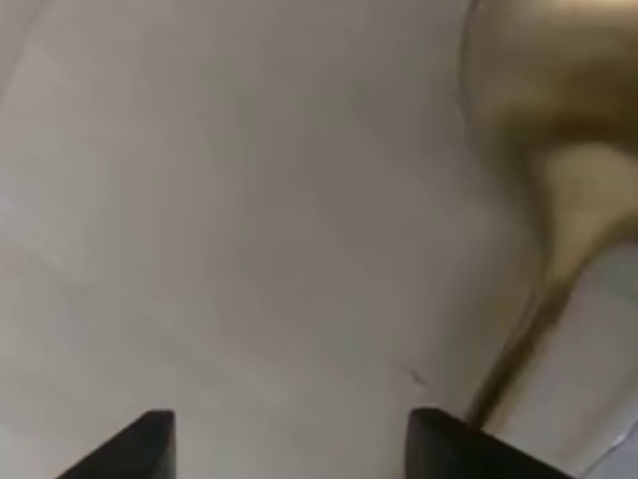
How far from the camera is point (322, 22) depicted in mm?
107

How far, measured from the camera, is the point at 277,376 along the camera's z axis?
130 mm

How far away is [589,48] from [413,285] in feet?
0.13

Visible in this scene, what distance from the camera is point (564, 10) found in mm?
100

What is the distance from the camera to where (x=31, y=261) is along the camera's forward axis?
0.12 meters

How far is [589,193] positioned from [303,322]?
46mm

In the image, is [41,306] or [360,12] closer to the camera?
[360,12]

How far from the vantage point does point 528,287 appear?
0.12 metres

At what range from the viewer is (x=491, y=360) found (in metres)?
0.12

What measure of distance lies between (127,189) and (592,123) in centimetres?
6.7

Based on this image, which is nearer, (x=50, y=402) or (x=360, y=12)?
(x=360, y=12)

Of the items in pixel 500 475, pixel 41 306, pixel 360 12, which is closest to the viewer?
pixel 500 475

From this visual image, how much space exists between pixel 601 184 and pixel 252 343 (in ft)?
0.19

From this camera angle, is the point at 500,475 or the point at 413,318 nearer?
the point at 500,475

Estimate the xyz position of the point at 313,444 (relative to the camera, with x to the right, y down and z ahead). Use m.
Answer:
(-0.001, 0.037, 0.135)

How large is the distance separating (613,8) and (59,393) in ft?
0.35

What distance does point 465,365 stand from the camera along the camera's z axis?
125mm

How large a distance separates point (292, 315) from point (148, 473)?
0.05 meters

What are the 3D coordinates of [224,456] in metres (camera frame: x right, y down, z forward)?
(-0.018, 0.040, 0.138)

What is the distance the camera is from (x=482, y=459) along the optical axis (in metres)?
0.09

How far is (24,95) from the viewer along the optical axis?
11.4 cm

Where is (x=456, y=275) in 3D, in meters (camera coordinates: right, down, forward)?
(0.020, 0.006, 0.120)

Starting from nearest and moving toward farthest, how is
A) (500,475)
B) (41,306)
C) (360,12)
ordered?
(500,475) → (360,12) → (41,306)
